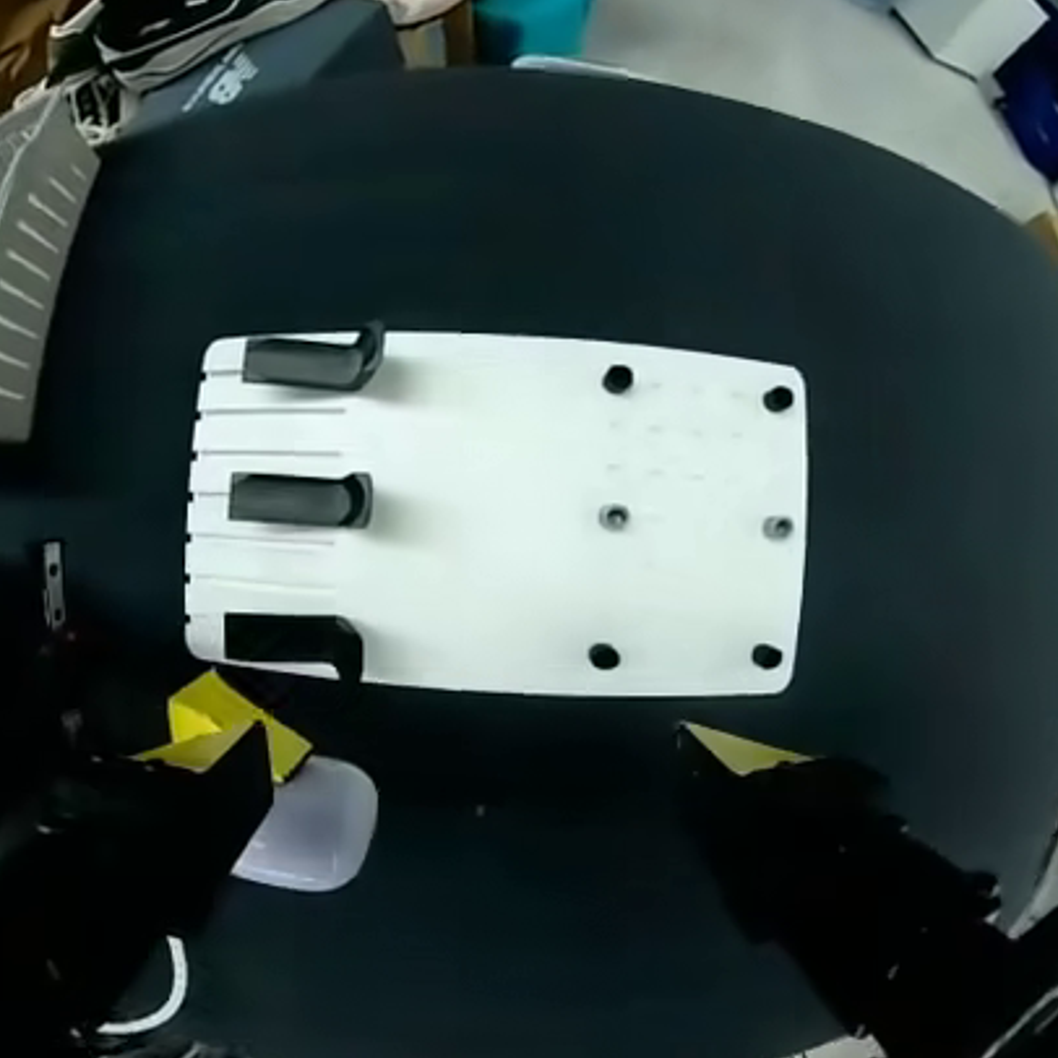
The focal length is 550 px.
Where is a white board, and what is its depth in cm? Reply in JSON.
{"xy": [480, 579], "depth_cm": 23.8}
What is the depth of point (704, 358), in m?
0.231
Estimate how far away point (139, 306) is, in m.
0.257
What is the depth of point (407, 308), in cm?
24.7
